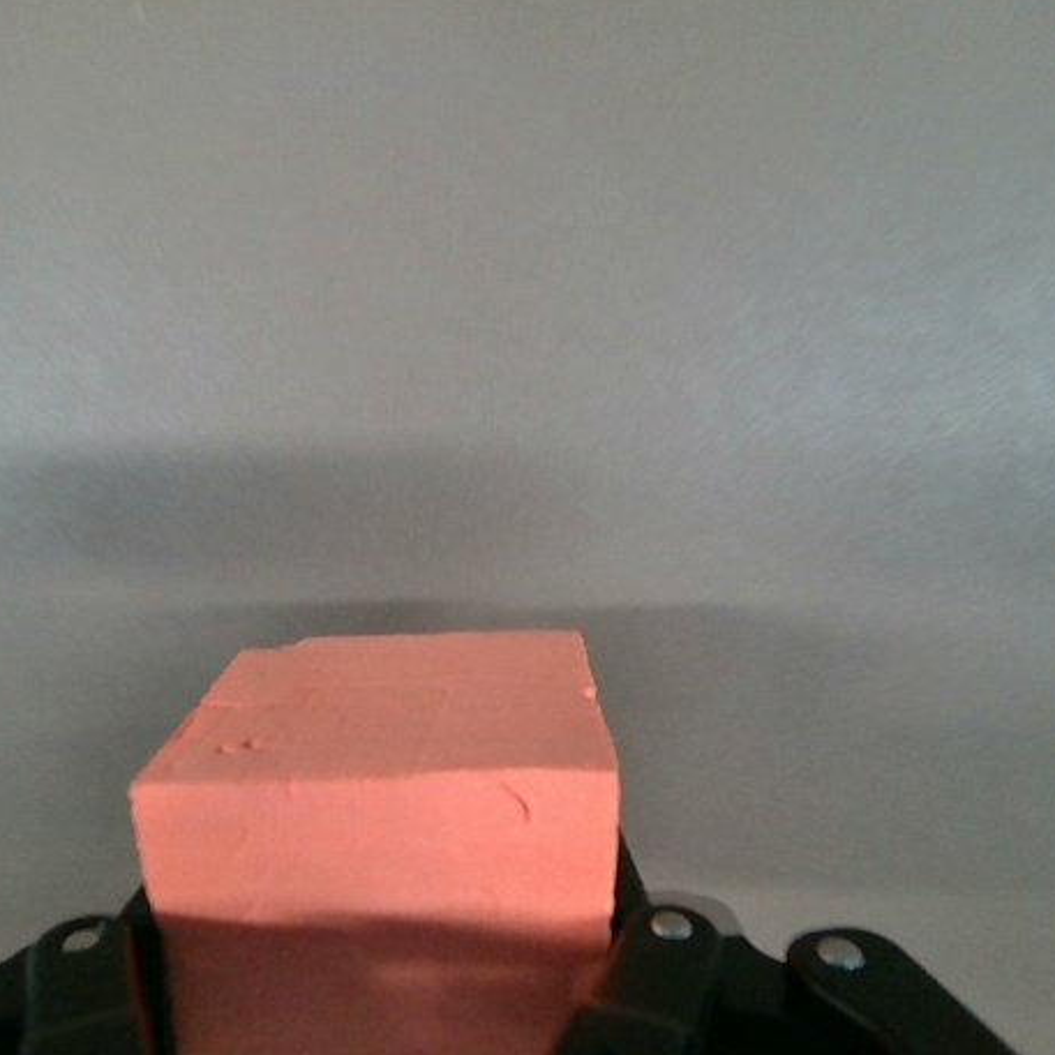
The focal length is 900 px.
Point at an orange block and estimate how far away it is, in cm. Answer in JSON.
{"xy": [379, 816], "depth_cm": 10.8}
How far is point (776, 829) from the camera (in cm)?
22.5
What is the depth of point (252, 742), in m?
0.121
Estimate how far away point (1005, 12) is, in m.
0.206
